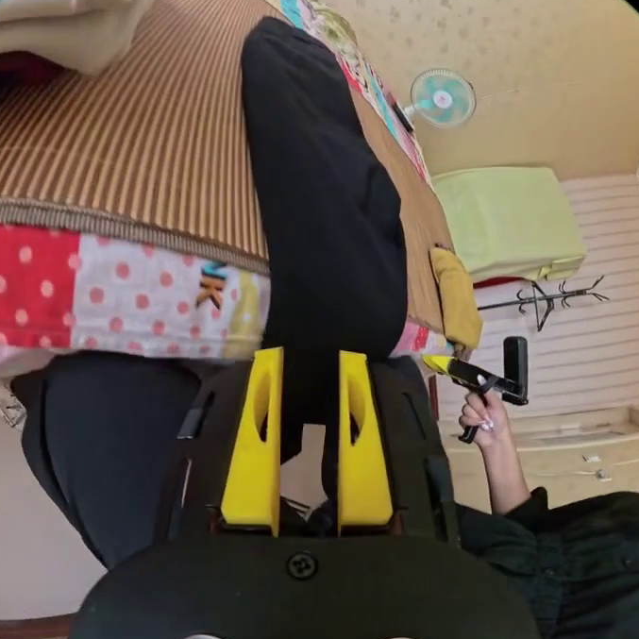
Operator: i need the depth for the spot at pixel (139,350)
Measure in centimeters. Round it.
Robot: around 16 cm
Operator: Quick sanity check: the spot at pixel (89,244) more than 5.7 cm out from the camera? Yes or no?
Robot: yes
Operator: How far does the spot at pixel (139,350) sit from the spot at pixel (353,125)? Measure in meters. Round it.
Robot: around 0.59 m
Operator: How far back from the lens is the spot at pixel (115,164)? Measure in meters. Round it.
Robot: around 0.13 m
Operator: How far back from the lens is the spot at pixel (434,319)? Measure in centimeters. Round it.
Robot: around 77 cm
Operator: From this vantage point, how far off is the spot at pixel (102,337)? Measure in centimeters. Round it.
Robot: around 14 cm
